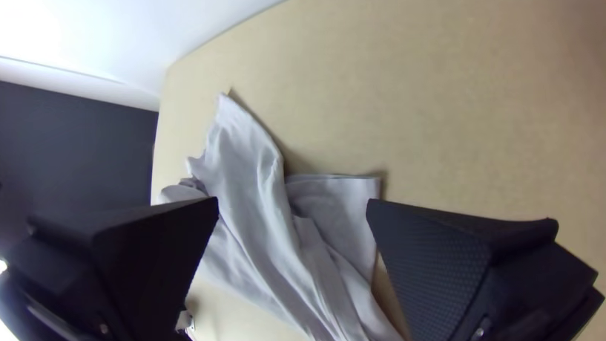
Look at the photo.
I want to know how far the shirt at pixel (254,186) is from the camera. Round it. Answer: 35 cm
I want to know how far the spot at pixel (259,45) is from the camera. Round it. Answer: 38 cm
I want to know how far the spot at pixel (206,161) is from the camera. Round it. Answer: 43 cm
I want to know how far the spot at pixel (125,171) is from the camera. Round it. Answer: 140 cm
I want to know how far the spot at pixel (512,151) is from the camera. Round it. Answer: 16 cm
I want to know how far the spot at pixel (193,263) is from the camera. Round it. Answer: 8 cm
